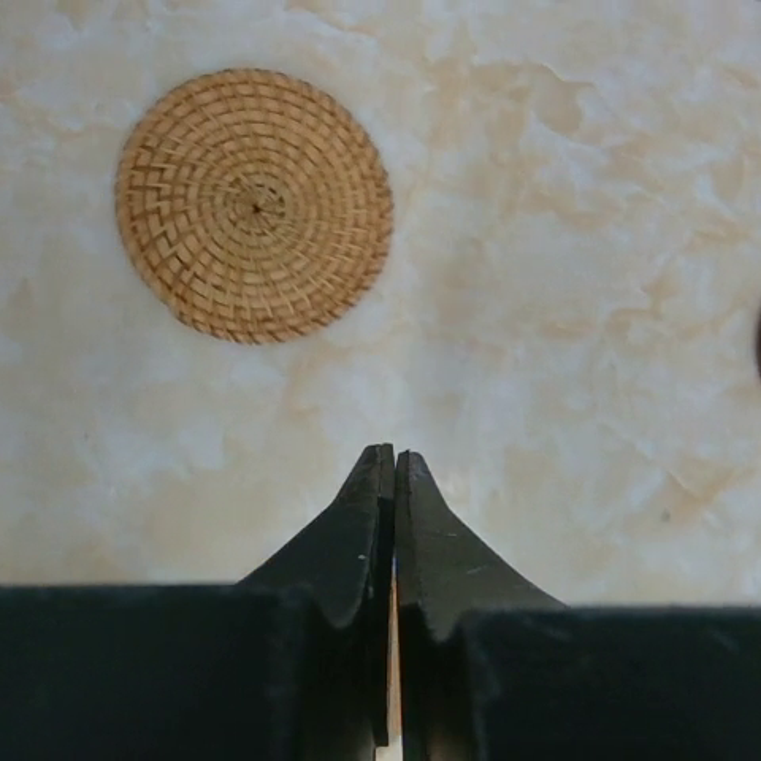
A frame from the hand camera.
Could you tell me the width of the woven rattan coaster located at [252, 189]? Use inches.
4.2

